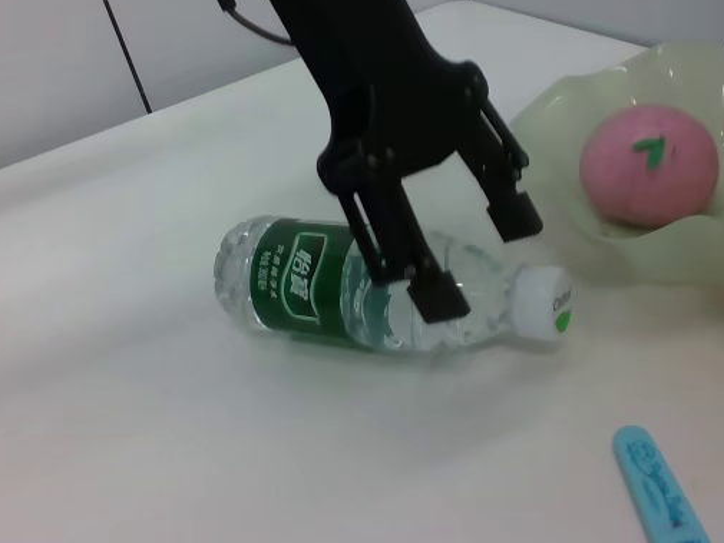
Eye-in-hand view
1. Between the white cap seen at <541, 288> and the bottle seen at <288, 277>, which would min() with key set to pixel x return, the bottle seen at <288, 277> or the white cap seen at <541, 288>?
the bottle
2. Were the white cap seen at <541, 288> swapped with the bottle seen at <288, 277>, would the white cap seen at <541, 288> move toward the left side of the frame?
yes
